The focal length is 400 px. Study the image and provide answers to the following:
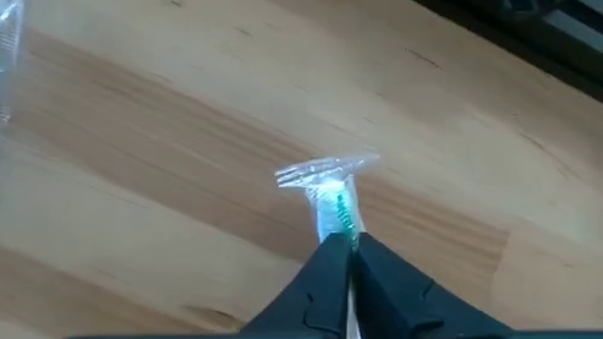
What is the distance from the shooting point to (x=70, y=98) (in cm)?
11.2

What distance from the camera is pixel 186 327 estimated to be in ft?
0.362

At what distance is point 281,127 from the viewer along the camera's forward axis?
12.1 centimetres

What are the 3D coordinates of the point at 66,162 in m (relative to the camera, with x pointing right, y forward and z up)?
(-0.064, 0.110, 0.002)

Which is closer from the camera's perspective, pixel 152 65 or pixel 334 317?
pixel 334 317

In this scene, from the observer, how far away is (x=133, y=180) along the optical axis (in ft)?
0.370

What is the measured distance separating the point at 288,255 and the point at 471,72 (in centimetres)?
8.7

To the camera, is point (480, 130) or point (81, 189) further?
point (480, 130)

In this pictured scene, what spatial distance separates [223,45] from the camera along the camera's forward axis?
0.122 meters

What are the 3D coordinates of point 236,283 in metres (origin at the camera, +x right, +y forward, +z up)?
(-0.018, 0.113, -0.032)

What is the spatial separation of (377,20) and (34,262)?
123 mm

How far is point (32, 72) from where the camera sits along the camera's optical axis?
11.2 cm

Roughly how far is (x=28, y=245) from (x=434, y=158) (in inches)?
4.71

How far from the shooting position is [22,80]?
0.111 metres

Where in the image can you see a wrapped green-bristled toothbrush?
(333, 193)

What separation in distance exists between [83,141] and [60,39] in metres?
0.030

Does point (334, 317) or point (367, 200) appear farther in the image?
point (367, 200)

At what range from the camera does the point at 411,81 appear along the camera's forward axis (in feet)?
0.428
